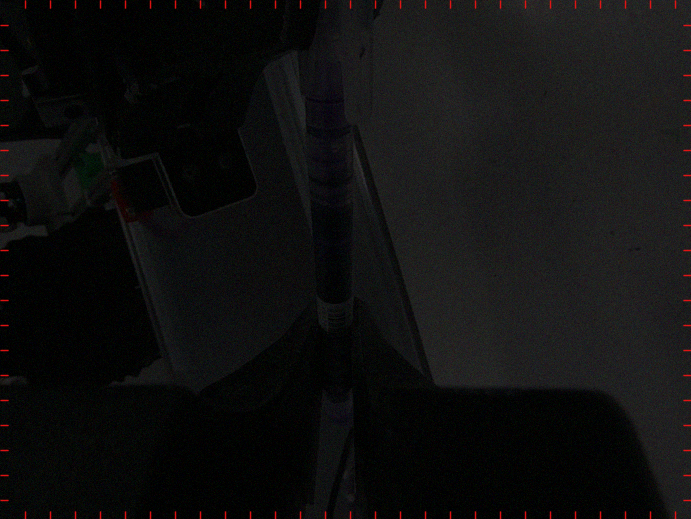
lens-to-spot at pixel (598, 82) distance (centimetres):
26
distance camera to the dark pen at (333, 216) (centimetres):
10
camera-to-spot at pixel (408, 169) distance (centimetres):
36
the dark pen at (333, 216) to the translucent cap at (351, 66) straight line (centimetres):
3
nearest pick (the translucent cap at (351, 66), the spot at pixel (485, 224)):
translucent cap at (351, 66)
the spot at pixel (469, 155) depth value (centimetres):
32
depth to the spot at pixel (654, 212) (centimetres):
25
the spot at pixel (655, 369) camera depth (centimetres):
27
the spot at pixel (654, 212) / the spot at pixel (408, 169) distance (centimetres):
18
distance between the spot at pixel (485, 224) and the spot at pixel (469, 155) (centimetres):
5
